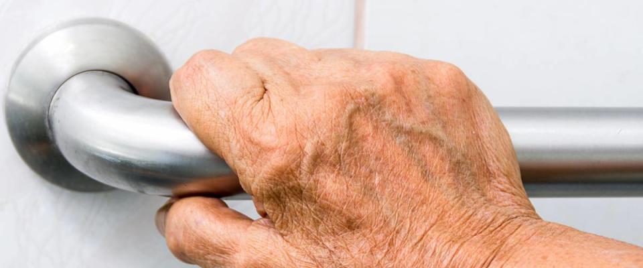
[request] Looking at the picture, what's the actual width of the wall mounting plate? Give it in centimetres. A rough figure will do.
[reply] approx. 7 cm
